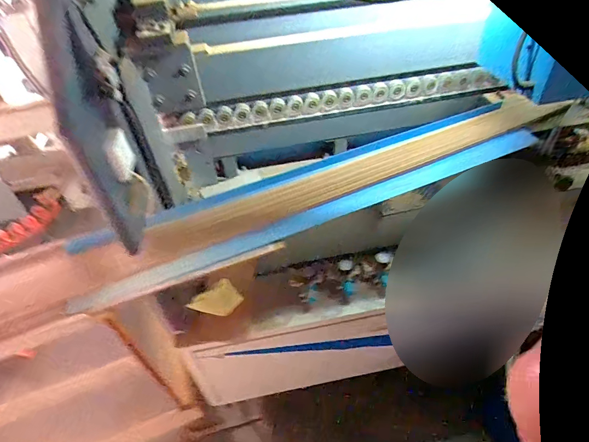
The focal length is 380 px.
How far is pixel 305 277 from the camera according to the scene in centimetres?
108.0

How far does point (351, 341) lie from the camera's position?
44.85 inches

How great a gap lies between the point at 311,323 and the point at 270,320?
0.376 feet

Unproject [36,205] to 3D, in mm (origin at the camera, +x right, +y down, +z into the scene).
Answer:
(-849, -50, 1253)

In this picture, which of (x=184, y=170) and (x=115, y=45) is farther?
(x=184, y=170)

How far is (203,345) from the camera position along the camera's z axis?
0.996 m

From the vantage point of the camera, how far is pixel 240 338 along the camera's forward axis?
1.010 metres

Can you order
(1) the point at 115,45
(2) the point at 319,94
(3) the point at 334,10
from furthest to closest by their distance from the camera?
1. (2) the point at 319,94
2. (3) the point at 334,10
3. (1) the point at 115,45

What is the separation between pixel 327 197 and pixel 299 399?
816 mm

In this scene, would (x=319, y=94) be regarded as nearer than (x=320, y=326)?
No

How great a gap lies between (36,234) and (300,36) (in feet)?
3.671

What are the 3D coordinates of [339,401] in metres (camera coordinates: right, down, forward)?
(0.166, 0.663, 1.398)

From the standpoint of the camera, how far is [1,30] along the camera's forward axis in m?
0.955

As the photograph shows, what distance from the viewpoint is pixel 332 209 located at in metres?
0.971

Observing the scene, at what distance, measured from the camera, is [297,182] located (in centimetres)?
103.7

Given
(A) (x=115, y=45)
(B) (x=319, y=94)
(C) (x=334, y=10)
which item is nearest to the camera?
(A) (x=115, y=45)

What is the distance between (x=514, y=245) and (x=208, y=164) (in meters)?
1.016

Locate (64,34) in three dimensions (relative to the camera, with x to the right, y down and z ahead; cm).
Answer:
(-38.0, -30.8, 62.9)

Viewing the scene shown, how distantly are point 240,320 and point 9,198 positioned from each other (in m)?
0.863

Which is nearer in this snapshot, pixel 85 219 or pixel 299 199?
pixel 299 199

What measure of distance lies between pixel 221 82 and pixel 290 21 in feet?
1.109

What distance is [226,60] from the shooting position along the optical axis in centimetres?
123.1

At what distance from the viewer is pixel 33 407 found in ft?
4.252
